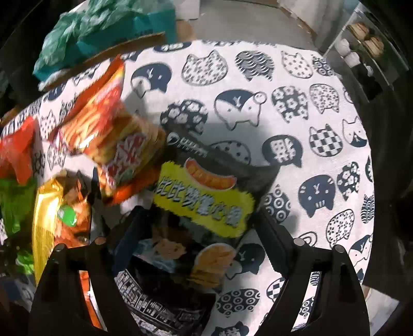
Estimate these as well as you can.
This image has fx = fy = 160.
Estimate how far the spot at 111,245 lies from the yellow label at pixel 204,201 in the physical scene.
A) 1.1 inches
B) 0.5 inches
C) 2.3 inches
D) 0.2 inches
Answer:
C
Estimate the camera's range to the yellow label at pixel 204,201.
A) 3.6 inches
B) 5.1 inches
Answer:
A
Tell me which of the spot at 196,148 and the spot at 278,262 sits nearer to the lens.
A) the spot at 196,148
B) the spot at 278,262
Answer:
B
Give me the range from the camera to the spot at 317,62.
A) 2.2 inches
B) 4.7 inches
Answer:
B
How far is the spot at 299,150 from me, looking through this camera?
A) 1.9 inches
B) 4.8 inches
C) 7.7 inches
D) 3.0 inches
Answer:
B
